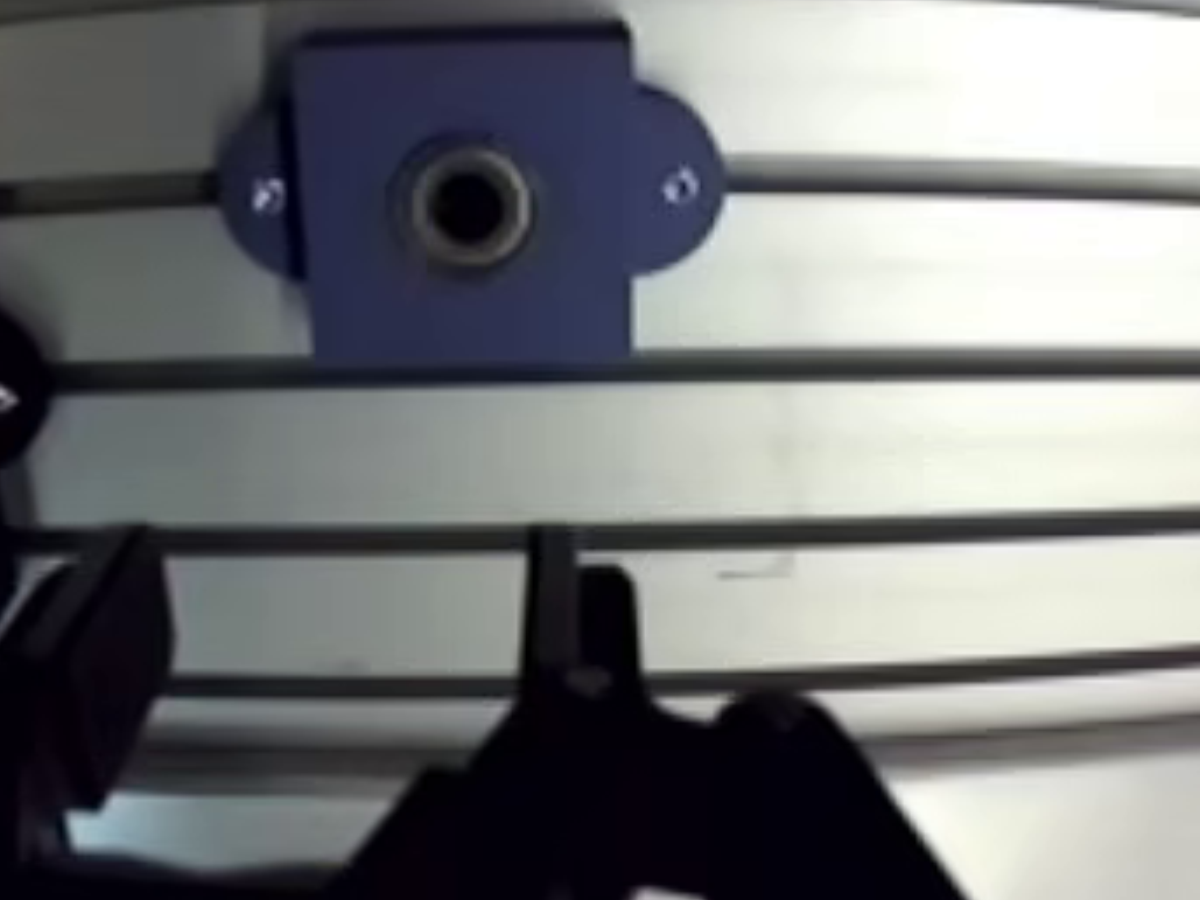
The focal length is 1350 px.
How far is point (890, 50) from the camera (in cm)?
30.5
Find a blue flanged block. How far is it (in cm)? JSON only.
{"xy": [467, 176], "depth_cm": 29.3}
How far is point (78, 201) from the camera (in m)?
0.324
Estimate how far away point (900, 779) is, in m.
0.391
